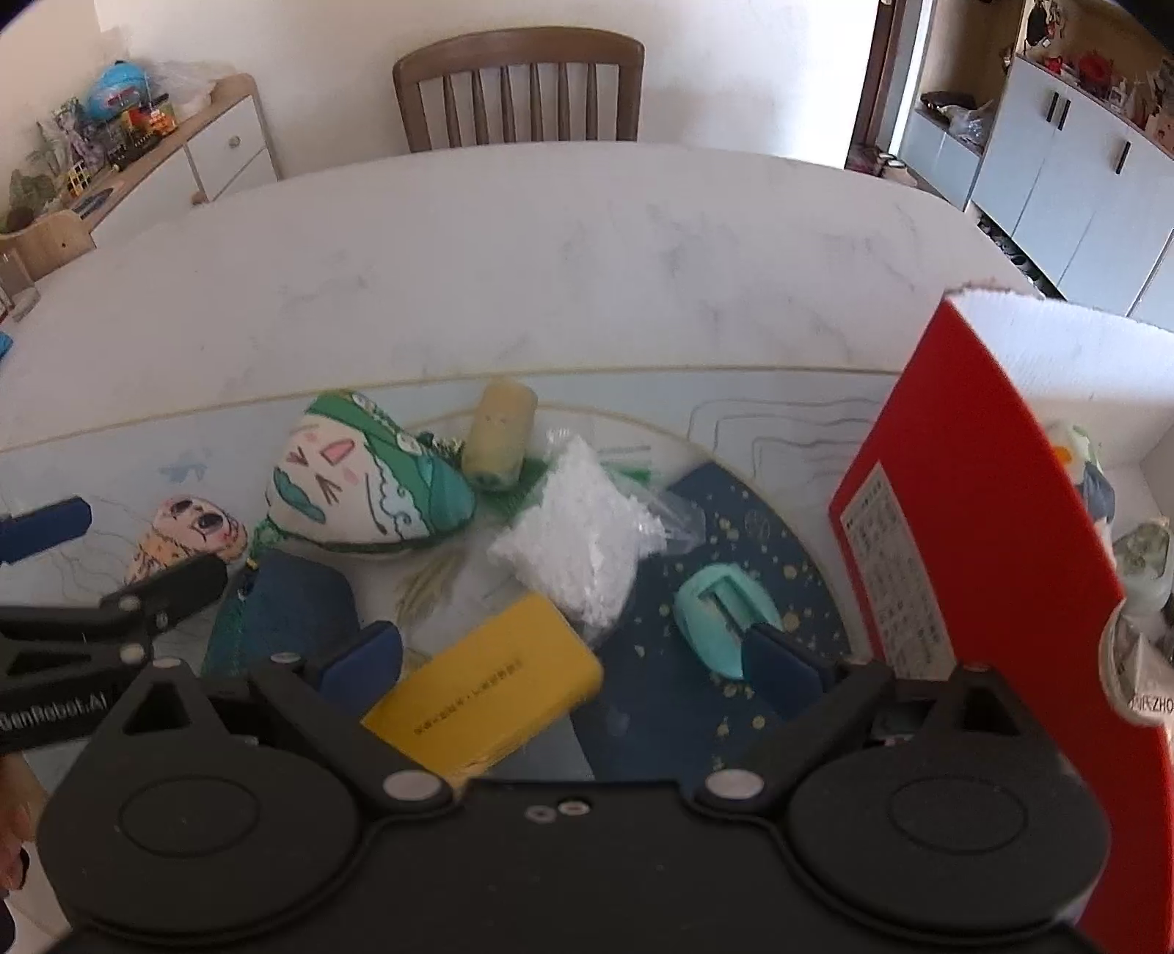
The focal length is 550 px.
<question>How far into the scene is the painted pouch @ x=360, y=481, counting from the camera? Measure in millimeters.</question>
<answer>172mm</answer>
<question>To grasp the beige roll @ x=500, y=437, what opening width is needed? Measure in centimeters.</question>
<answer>2.4cm</answer>
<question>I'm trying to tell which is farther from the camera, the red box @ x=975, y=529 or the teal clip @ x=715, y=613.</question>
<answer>The teal clip</answer>
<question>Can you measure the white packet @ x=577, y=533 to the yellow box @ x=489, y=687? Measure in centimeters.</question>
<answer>5.9cm</answer>
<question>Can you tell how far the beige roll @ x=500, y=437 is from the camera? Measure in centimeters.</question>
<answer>20.4cm</answer>
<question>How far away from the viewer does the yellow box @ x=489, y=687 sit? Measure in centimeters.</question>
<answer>14.1cm</answer>
